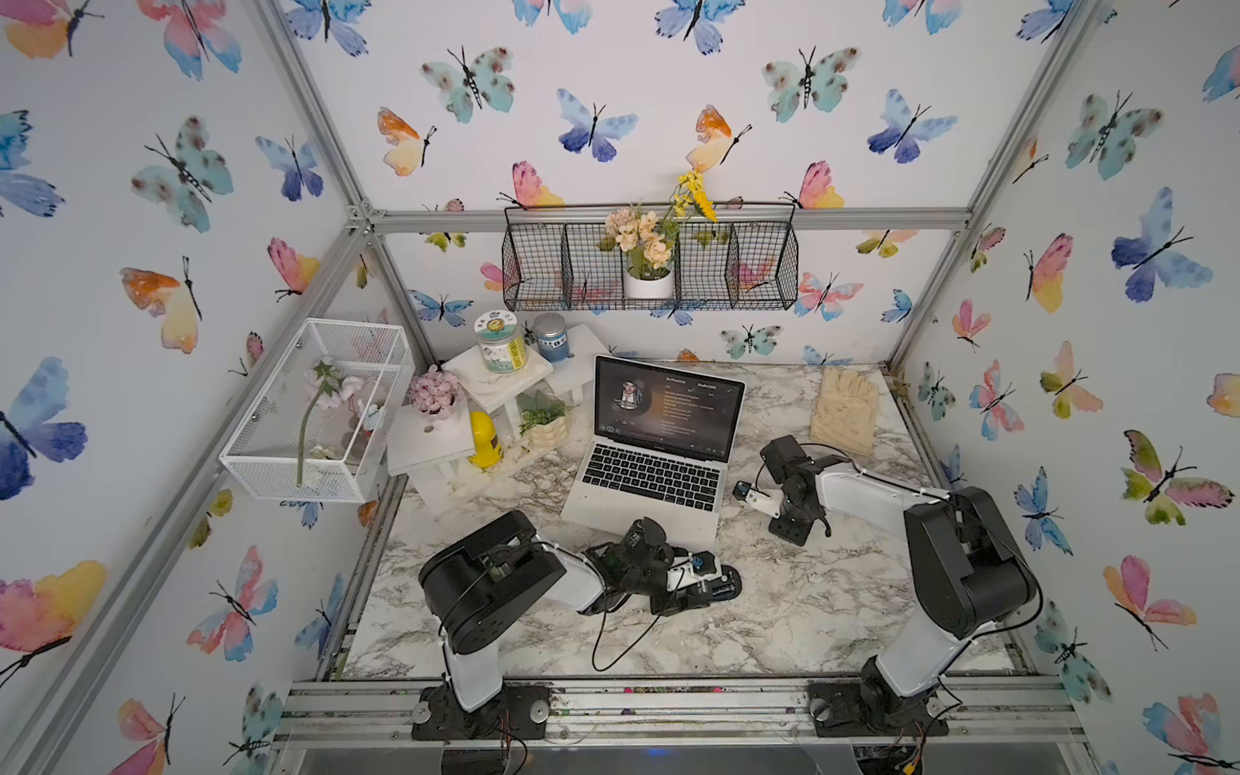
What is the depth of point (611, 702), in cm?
77.3
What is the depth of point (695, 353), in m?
1.252
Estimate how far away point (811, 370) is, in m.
1.231
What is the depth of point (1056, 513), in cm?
78.6
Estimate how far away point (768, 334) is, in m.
1.204
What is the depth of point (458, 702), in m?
0.612
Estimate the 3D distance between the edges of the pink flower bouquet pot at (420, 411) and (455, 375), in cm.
8.2
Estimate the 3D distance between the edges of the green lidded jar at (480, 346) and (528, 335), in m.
0.085
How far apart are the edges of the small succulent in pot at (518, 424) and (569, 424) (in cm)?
10.5
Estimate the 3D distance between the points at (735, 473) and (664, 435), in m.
0.171
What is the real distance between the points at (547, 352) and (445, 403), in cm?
24.6
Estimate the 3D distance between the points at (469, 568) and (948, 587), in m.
0.477
